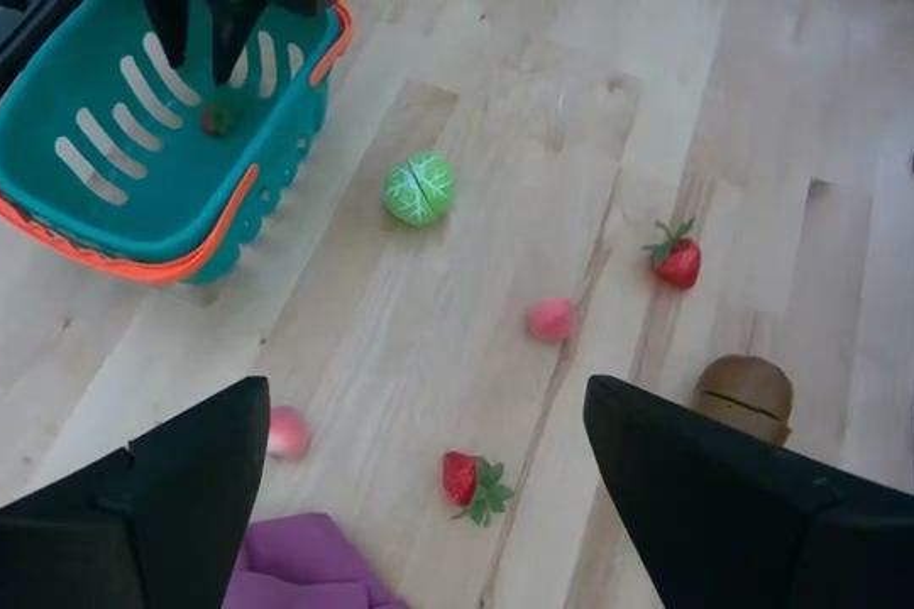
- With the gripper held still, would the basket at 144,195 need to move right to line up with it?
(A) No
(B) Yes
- B
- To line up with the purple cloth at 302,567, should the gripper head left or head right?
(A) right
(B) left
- B
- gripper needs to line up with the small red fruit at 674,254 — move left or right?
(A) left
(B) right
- B
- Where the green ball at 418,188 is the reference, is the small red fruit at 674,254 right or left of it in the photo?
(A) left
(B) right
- B
